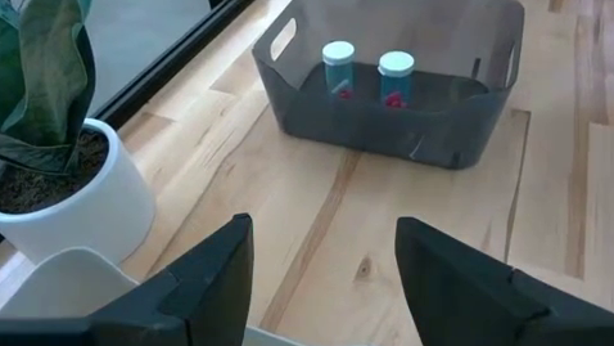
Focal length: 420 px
Query: How far is pixel (122, 264) away from pixel (73, 111)? Measure in cm. Tell me briefly.
Result: About 11.9 centimeters.
Query: How far is pixel (224, 261) away from pixel (574, 174)? Measure in cm. Tell me briefly.
Result: About 32.6 centimeters.
Query: How far is pixel (310, 99) away from pixel (511, 36)? Measure in cm. Tell me briefly.
Result: About 17.4 centimeters.
Query: Give the depth of pixel (310, 99) relative to the camera. Measure in cm. Tell me briefly.
Result: Roughly 32.8 centimeters.
